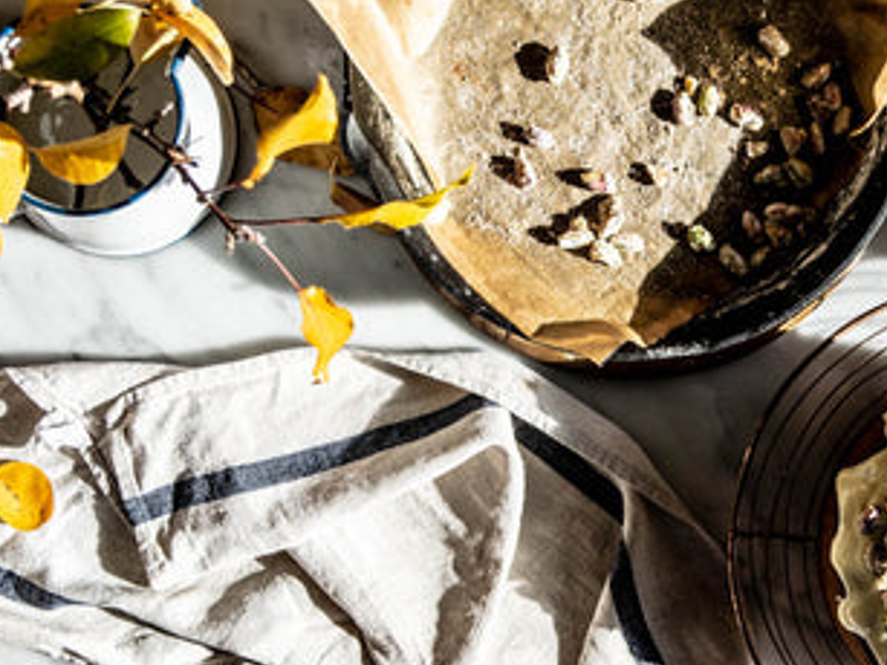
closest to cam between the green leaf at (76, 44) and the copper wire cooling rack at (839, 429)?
green leaf

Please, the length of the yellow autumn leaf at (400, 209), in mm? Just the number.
67

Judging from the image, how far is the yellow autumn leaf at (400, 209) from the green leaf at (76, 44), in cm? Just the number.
15.2

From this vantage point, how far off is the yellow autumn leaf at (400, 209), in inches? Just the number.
34.3

